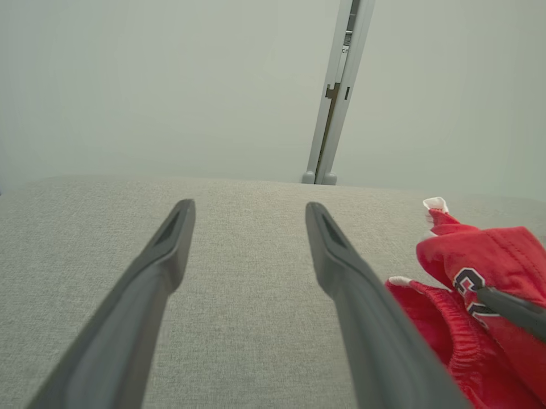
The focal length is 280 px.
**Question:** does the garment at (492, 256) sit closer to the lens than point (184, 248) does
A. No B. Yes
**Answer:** A. No

